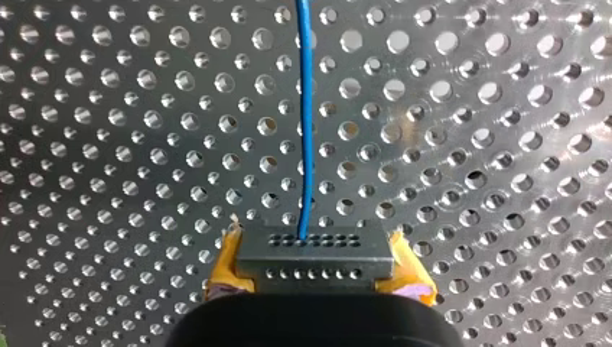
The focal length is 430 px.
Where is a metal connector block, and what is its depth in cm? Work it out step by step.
Pixel: (337, 262)
Edges: (237, 257), (391, 257)
Span in pixels = 391 − 237 = 154 px
Physical span ≈ 4.3 cm
Depth = focal length × physical span ÷ span in pixels = 430 × 4.3 ÷ 154 = 12.0 cm
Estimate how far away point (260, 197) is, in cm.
23.0
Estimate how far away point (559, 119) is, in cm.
19.0
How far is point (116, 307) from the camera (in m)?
0.282
